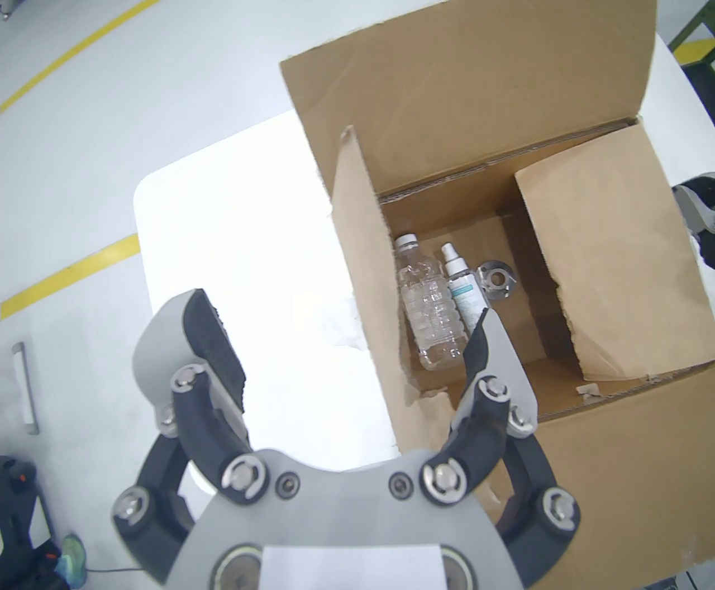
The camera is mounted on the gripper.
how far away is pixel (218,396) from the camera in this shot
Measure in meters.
around 0.08 meters
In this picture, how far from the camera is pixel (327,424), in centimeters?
around 41 centimeters
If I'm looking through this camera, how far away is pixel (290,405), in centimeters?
around 42 centimeters
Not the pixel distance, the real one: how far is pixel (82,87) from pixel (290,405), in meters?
around 2.20 meters
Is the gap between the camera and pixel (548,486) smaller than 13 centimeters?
yes
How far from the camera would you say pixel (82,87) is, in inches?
around 53 inches
